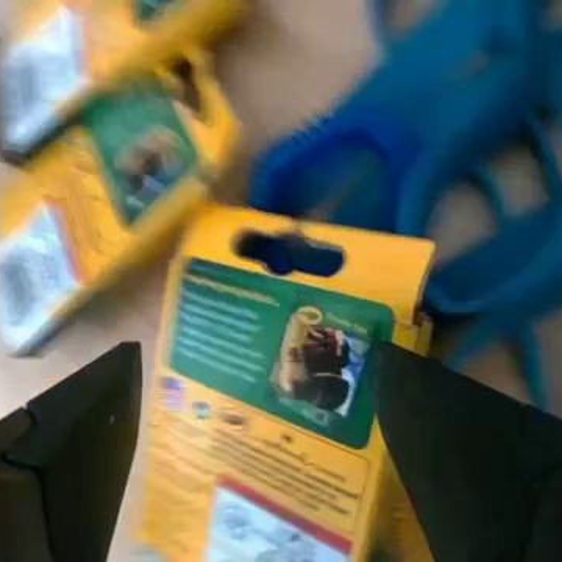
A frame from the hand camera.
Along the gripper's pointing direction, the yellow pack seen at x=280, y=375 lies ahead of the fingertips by 0.7 centimetres.
